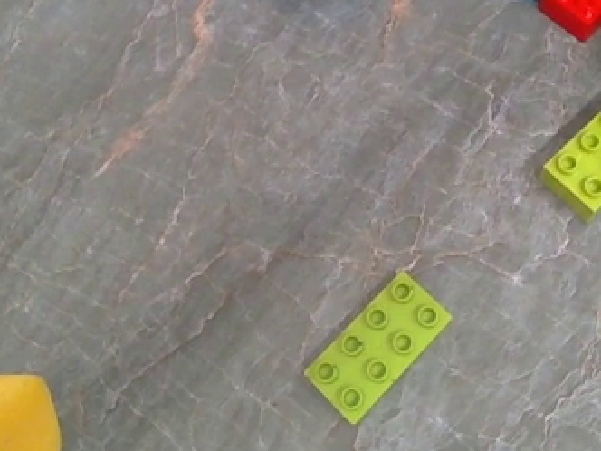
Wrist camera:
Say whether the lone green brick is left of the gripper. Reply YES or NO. YES.
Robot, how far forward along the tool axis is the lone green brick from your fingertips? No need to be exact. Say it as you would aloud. Eighteen centimetres.
